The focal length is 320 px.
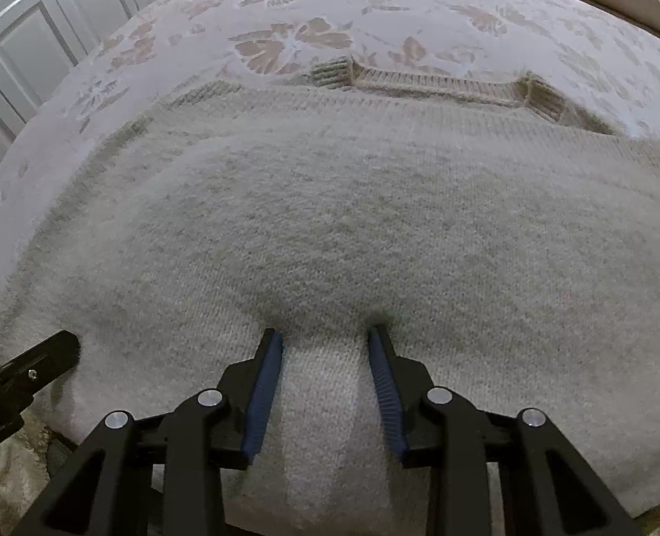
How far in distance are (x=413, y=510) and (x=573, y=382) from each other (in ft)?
0.24

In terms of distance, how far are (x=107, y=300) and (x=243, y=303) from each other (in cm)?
7.2

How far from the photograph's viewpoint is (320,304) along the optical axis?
11.6cm

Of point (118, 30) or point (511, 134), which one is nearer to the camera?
point (511, 134)

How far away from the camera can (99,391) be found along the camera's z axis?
0.375 feet

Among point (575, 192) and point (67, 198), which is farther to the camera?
point (67, 198)

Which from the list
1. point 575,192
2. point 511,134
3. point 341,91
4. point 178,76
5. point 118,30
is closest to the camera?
point 575,192

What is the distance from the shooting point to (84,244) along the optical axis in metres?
0.14

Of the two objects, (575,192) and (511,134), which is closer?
(575,192)

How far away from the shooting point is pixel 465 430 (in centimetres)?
6.4

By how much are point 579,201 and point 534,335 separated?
0.247 feet

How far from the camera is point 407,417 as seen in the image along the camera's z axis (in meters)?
0.07

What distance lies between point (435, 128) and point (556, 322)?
0.11 metres

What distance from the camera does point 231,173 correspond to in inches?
5.53

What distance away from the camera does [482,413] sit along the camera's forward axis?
75 mm

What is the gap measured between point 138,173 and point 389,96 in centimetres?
16.4

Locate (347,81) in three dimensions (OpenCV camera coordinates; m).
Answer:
(0.013, -0.129, 0.197)

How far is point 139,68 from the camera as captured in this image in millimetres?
293

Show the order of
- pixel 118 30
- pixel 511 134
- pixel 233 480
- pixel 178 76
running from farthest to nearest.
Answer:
pixel 118 30, pixel 178 76, pixel 511 134, pixel 233 480

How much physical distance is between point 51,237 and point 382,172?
198 mm

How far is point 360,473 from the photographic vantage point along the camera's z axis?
0.299ft

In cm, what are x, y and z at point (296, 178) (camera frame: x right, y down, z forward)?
(-1.5, -3.8, 13.5)

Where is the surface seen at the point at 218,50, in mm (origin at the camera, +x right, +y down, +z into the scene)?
(-122, -237, 278)
